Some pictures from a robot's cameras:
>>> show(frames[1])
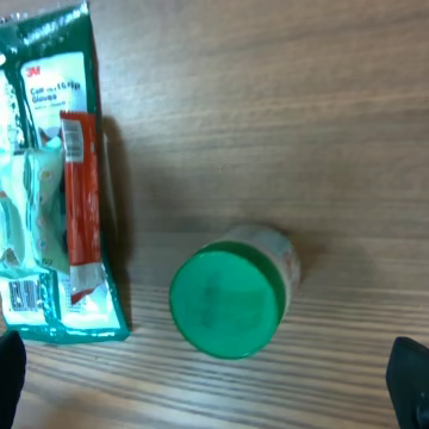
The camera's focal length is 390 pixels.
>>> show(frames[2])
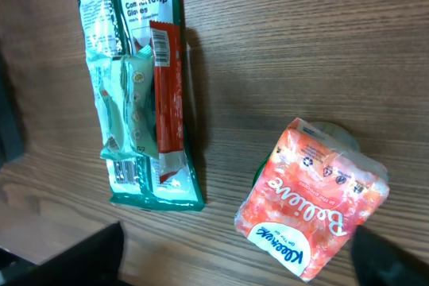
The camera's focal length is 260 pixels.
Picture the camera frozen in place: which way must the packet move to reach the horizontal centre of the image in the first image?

Right.

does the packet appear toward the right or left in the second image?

Right.

